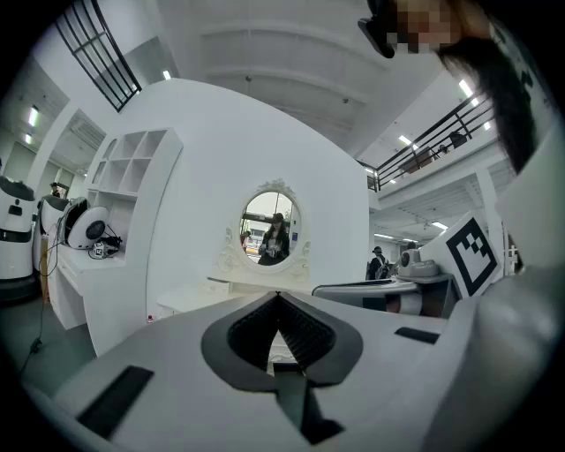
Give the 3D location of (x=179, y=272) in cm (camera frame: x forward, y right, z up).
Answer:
(85.2, -78.4, -36.4)

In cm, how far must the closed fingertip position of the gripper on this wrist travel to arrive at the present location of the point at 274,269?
83.6

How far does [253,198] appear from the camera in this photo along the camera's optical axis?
97.7 centimetres

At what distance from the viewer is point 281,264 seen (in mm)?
921

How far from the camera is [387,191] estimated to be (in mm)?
2706

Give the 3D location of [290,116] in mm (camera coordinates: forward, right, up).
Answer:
(1222, 98, 1194)

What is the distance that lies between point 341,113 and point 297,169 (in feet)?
12.872

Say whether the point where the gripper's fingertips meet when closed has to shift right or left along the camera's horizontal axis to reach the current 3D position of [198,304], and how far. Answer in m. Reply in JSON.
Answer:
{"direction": "left", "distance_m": 0.415}

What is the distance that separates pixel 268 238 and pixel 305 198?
441mm

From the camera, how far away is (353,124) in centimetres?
339.7

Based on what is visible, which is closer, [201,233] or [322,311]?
[322,311]

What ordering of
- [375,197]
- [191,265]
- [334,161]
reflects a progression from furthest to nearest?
[375,197] → [334,161] → [191,265]

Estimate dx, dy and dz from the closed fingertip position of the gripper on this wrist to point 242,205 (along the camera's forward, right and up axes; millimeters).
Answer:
(825, -289, 200)

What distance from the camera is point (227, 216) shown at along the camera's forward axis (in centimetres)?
97.3

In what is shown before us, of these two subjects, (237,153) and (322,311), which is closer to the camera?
(322,311)

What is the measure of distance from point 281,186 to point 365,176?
3.092 ft

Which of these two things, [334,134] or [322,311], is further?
[334,134]

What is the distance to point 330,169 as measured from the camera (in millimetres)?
1158

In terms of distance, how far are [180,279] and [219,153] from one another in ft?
3.647

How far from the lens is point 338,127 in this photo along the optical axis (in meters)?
3.539

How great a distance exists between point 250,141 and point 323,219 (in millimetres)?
968

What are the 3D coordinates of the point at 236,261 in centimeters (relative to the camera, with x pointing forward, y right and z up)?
(87.8, -31.2, -25.3)

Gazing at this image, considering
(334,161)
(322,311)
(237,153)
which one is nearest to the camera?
(322,311)

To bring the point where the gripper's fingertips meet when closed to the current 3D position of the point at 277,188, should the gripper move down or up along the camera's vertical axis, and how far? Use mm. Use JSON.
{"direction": "up", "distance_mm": 334}

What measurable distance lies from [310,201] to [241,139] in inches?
33.99

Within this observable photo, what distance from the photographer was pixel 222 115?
44.38 inches

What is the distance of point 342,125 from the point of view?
137.82 inches
